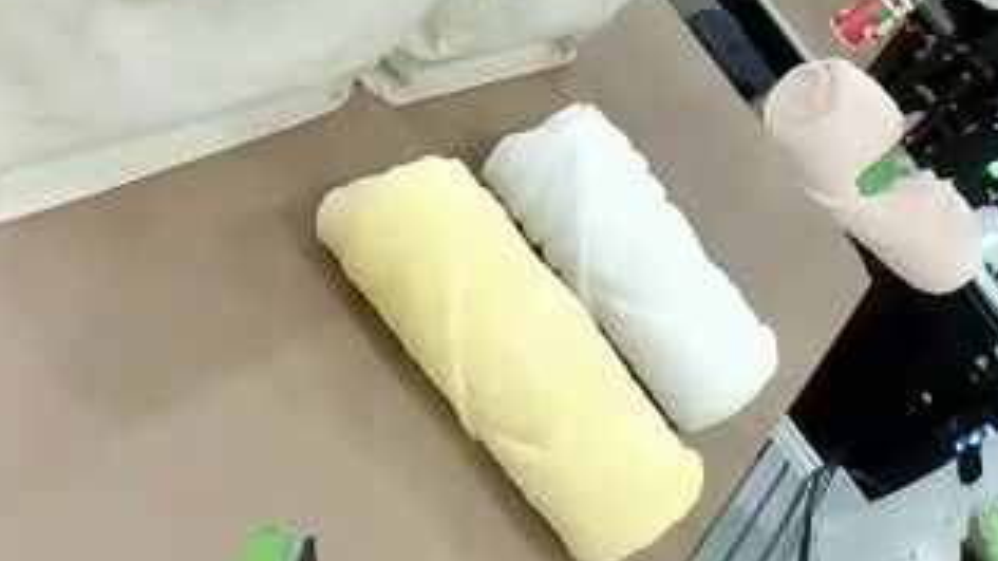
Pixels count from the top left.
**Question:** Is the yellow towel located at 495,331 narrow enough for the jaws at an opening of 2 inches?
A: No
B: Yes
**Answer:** A: No

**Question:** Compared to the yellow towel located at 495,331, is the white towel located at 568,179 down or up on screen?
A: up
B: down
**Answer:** A: up

